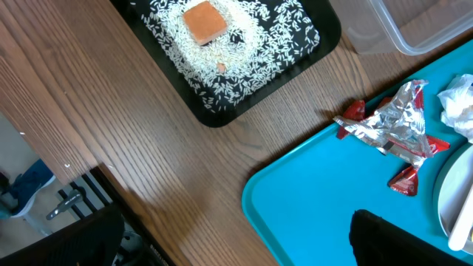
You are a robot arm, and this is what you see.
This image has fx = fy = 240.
**Question:** Which object has the smaller distance to the gripper's fingertips, the white tissue at (x=455, y=97) or the teal tray at (x=324, y=182)?
**Answer:** The teal tray

**Question:** Is the silver foil wrapper at (x=392, y=130) to the left or right of the gripper in the image?
**Answer:** Right

**Question:** Take the teal tray at (x=324, y=182) as the reference point: in the frame, is the silver foil wrapper at (x=392, y=130) up or down from it?
**Answer:** Up

**Question:** Does a forward move of 30 cm leave the gripper's fingertips short of the silver foil wrapper at (x=392, y=130)? Return a boolean.
**Answer:** False

